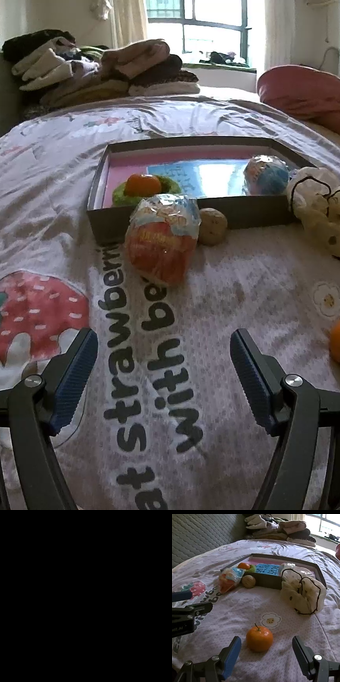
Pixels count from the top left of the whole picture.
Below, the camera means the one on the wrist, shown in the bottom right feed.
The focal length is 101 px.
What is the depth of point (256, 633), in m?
0.131
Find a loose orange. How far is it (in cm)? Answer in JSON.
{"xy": [259, 638], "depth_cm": 12.7}
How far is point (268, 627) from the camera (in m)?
0.166
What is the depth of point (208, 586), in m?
0.248
